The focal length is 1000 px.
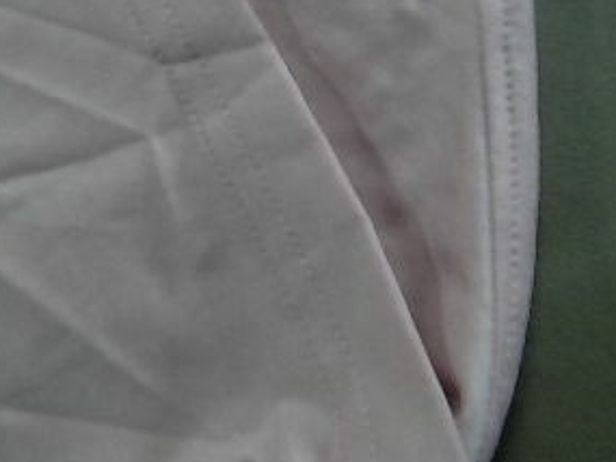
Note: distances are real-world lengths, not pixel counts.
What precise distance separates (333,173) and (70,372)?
58 millimetres

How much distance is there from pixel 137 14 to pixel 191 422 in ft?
0.246

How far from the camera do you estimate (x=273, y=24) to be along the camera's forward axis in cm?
18.1

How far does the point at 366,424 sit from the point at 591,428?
0.037m

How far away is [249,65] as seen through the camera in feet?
0.592

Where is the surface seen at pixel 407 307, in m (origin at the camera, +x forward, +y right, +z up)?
(0.171, 0.017, -0.013)

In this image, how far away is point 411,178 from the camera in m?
0.174

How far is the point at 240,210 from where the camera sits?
0.177m

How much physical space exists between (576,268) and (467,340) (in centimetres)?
2.2

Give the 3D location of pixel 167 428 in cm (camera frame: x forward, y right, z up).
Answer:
(17.3, -2.4, -3.4)

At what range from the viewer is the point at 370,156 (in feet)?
0.577

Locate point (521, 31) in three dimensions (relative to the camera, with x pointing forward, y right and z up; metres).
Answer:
(0.174, 0.038, 0.035)

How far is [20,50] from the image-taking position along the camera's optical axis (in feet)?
0.611

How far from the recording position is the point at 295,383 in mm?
172

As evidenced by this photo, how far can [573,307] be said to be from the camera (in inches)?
6.71

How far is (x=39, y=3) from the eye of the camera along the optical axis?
0.187m

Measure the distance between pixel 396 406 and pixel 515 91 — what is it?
5.8cm
